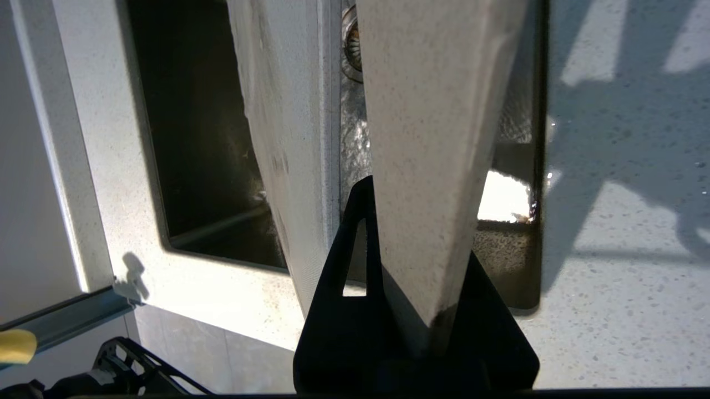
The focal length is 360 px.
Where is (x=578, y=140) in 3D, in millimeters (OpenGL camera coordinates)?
(155, 41, -246)

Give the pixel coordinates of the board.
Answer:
(432, 138)

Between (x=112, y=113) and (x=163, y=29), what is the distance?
0.143 meters

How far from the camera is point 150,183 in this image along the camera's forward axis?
515 millimetres

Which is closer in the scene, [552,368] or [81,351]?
[552,368]

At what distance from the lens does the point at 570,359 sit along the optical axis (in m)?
0.274

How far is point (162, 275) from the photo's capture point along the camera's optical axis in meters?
0.542

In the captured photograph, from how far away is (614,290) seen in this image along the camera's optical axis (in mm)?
251

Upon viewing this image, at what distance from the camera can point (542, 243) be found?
0.272 metres

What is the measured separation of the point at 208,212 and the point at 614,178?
0.549 m

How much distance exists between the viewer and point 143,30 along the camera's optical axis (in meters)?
0.495

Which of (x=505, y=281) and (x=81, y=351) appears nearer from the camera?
(x=505, y=281)

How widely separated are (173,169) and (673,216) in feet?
1.886

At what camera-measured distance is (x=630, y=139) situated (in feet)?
0.758

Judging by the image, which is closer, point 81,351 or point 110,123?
point 110,123

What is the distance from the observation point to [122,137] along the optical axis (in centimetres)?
52.4

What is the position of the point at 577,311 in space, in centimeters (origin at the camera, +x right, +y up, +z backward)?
(16.7, -8.4, -26.6)

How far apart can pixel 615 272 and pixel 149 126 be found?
564 millimetres
